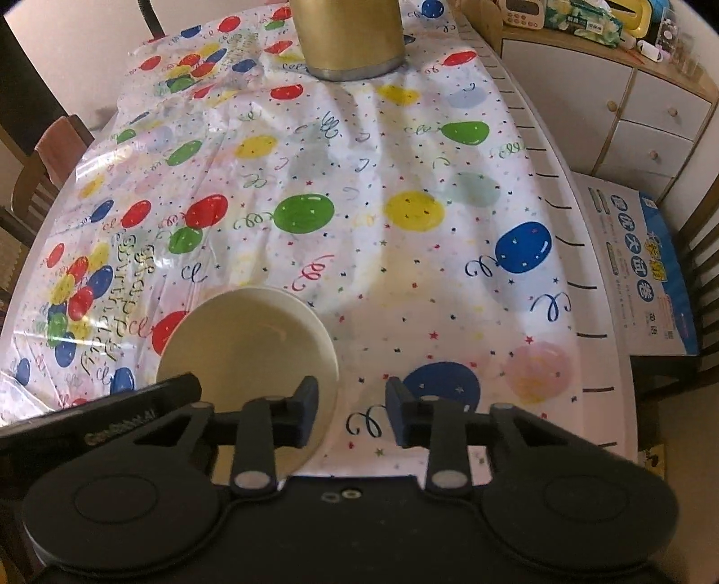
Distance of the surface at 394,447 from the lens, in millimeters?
186mm.

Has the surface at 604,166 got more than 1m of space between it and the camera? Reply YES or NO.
NO.

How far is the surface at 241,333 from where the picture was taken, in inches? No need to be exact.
7in.

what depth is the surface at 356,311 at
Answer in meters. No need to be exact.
0.22m.

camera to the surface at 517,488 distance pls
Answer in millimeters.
50mm.

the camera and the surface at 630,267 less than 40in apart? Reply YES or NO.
YES.

